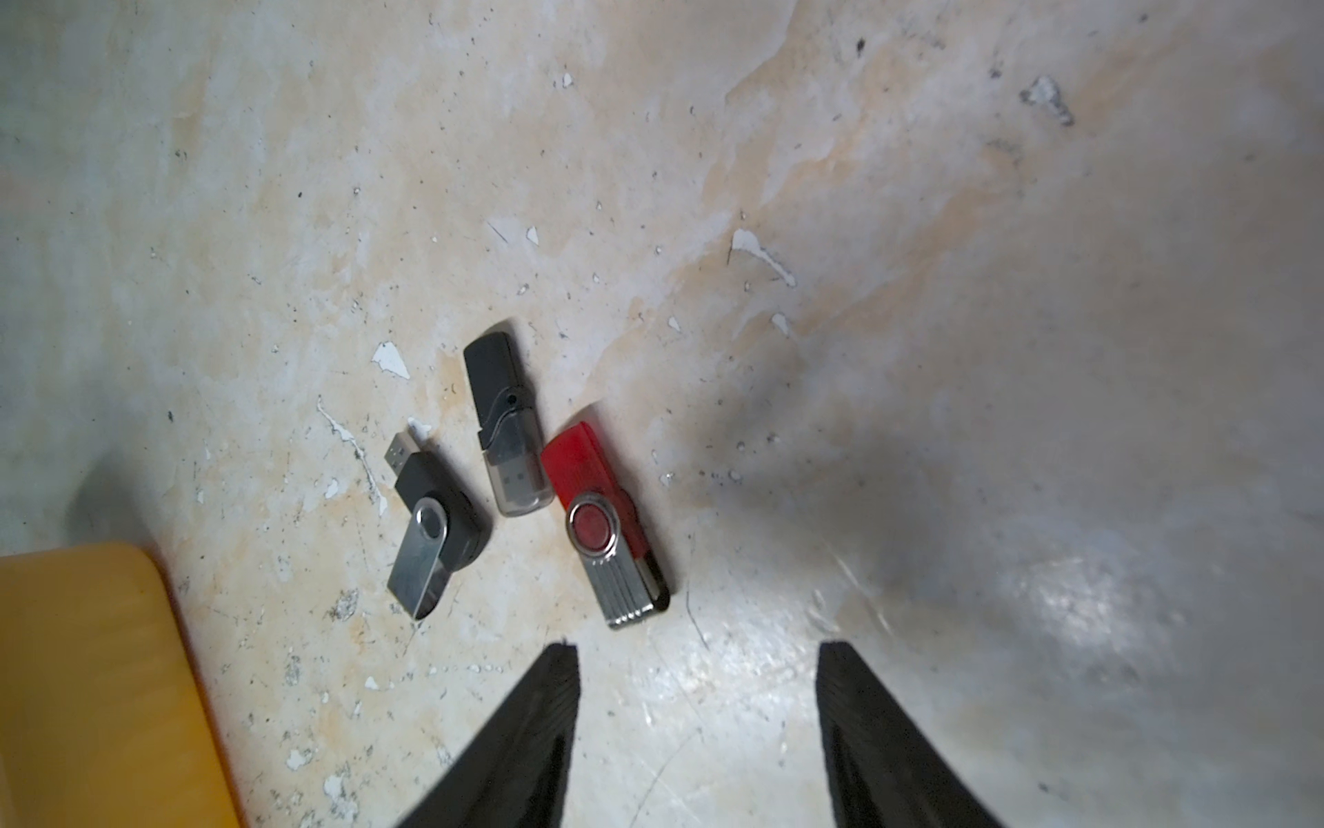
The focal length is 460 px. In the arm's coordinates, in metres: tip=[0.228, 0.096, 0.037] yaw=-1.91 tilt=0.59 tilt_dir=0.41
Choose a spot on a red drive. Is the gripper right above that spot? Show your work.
Red drive: at (604, 530)
Where the gripper would land: (744, 605)
Error right in the picture ≈ -0.037 m
Error up in the picture ≈ 0.018 m
Picture right, in the arm's axes = (cos(yaw), sin(yaw)) = (cos(-1.91), sin(-1.91)) = (-0.333, -0.943)
Picture up, in the arm's axes = (-sin(yaw), cos(yaw)) = (0.943, -0.333)
Move = error right × picture right + error up × picture up = -0.037 × (-0.333, -0.943) + 0.018 × (0.943, -0.333) = (0.029, 0.029) m
Target = tip + move = (0.228, 0.096) + (0.029, 0.029) = (0.257, 0.125) m
Distance to move = √(0.029² + 0.029²) = 0.041 m
Lined up (within 0.02 m)? 0.041 ≥ 0.02, so no
